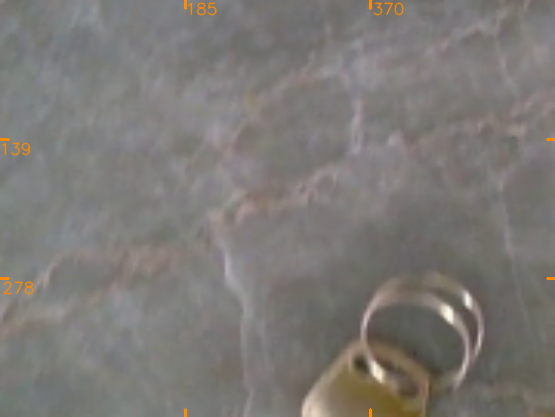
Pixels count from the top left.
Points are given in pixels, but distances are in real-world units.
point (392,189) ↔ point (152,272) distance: 5.1 cm
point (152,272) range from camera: 15.0 cm
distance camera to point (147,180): 15.0 cm
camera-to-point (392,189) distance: 13.7 cm
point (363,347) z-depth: 13.8 cm
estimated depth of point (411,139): 13.5 cm
